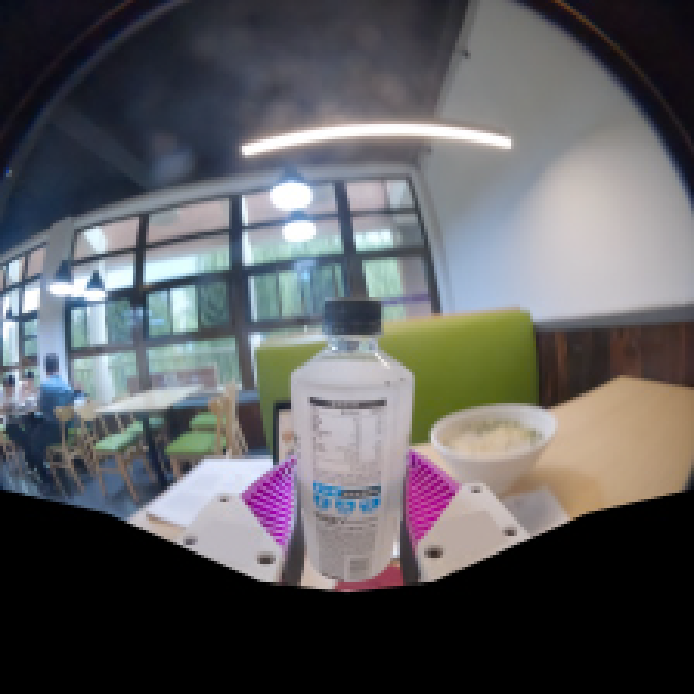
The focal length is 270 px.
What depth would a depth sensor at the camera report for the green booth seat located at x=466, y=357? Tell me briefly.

Close to 1.03 meters.

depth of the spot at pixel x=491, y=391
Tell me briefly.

I'd say 1.02 meters.

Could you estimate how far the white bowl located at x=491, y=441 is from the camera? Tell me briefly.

Maybe 0.33 meters.

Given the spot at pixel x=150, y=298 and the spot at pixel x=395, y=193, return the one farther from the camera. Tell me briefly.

The spot at pixel x=395, y=193 is further away.

